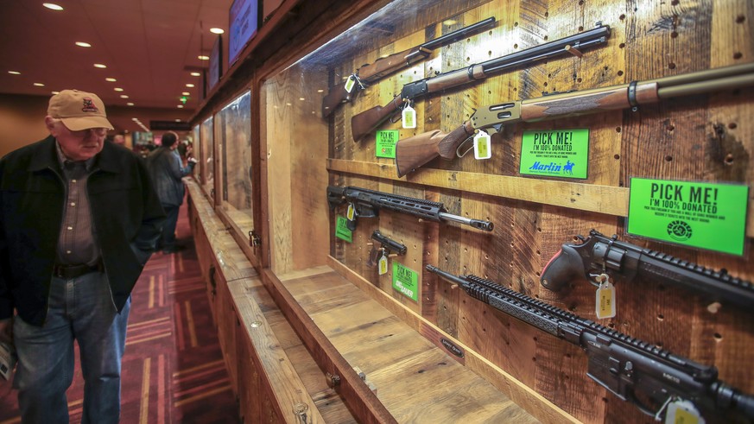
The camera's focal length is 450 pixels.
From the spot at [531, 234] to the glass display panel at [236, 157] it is 2.643 metres.
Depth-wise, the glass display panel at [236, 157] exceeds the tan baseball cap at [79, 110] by 1.583 metres.
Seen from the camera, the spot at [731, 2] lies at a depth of 0.824 metres.
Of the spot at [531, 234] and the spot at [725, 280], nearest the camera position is the spot at [725, 280].
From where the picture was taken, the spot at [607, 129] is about 1.006 metres away.
